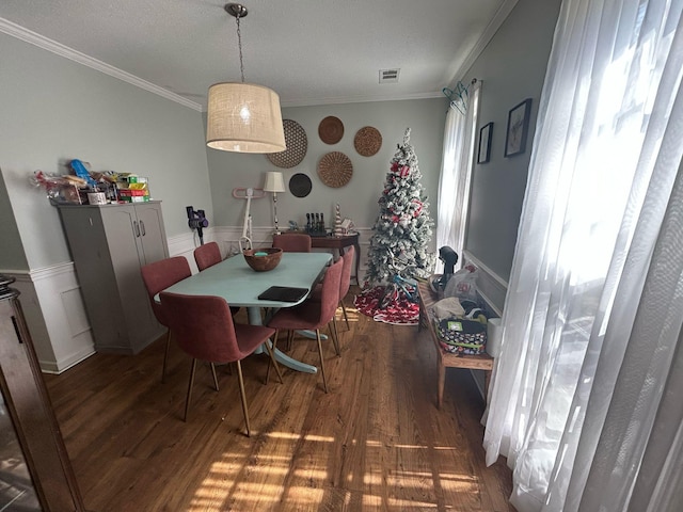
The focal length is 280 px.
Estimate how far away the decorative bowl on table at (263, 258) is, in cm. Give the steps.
Opposite edges: (243, 255), (282, 253)
Physical size ≈ 30.7 cm
Size in the image = sqrt((282 - 243)^2 + (255 - 253)^2) = 39 px
Depth = focal length * physical size / size in the image = 280 * 30.7 / 39 = 220.4 cm
